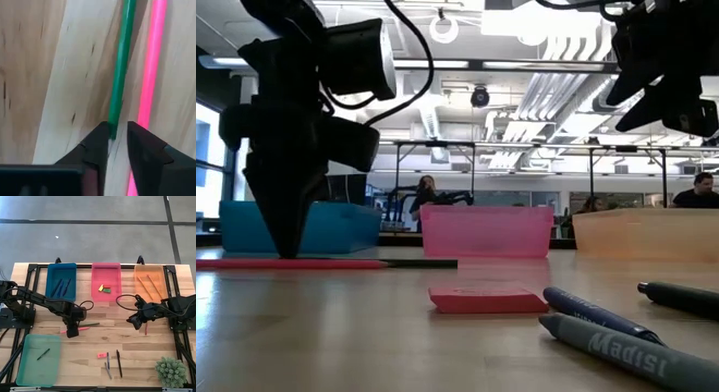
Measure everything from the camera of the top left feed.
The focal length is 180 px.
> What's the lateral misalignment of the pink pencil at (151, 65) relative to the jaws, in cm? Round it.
right: 2 centimetres
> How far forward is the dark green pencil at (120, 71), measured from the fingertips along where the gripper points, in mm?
7 millimetres
